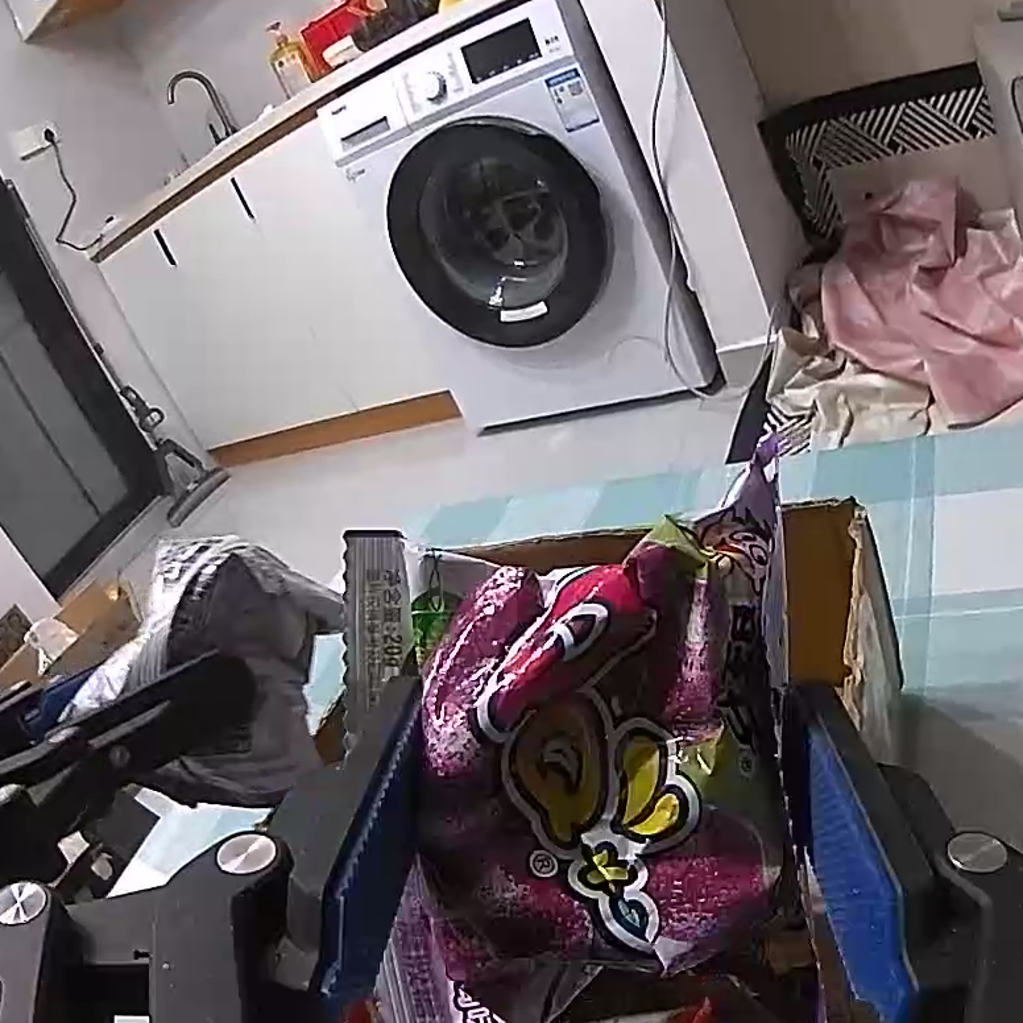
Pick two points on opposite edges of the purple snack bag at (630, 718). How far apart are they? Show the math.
Physical size: about 4.4 cm
Opposite edges: (423, 724), (773, 715)
Size in the image = sqrt((773 - 423)^2 + (724 - 715)^2) = 350 px
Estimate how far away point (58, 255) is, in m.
1.942
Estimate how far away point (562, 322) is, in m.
1.562
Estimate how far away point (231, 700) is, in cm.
17.2
